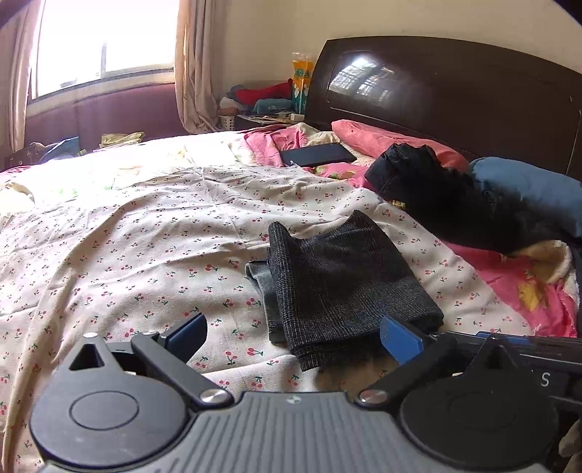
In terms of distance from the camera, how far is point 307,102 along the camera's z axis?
1.37 m

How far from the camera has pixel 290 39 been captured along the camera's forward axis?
1610mm

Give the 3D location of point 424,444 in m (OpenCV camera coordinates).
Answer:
(0.027, 0.039, 0.040)

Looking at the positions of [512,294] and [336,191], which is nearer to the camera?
[512,294]

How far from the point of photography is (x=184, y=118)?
1752 millimetres

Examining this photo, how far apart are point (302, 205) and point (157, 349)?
1.681 ft

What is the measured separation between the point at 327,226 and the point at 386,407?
1.323ft

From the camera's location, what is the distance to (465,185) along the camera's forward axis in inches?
17.23

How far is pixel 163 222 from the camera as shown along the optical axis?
0.44 m

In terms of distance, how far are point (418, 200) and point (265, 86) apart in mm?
1968

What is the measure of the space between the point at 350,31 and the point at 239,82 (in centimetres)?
108.9

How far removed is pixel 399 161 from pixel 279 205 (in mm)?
268

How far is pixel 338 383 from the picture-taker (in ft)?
0.82

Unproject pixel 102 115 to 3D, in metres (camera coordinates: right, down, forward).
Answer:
(-1.433, -1.029, 1.463)

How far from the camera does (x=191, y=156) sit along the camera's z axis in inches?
29.81

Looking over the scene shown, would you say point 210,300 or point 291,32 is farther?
point 291,32

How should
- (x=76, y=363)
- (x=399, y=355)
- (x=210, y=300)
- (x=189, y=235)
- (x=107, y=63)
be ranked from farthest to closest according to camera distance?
1. (x=107, y=63)
2. (x=189, y=235)
3. (x=210, y=300)
4. (x=399, y=355)
5. (x=76, y=363)

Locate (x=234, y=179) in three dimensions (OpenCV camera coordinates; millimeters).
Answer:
(-143, -175, 627)

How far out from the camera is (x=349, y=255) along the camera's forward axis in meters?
0.38

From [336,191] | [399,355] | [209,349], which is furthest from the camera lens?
[336,191]

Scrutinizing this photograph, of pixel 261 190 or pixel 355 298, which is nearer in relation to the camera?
pixel 355 298

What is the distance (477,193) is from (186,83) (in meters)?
2.04

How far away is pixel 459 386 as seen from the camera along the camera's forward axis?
56mm
